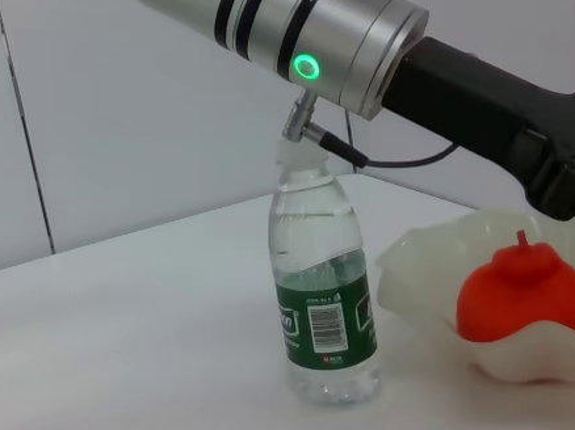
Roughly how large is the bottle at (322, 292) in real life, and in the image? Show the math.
Real size ≈ 17.1 cm
Edge pixels: (301, 142), (339, 404)
Size in the image = √((339 − 301)² + (404 − 142)²) = 265 px
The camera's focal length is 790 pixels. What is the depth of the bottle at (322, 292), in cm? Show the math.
Depth = focal length × real size ÷ size in the image = 790 × 17.1 ÷ 265 = 51.0 cm
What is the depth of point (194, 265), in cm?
81.3
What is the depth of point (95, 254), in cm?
90.0
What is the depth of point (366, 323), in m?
0.507
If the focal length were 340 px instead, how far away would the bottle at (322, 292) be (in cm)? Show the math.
Depth = focal length × real size ÷ size in the image = 340 × 17.1 ÷ 265 = 21.9 cm
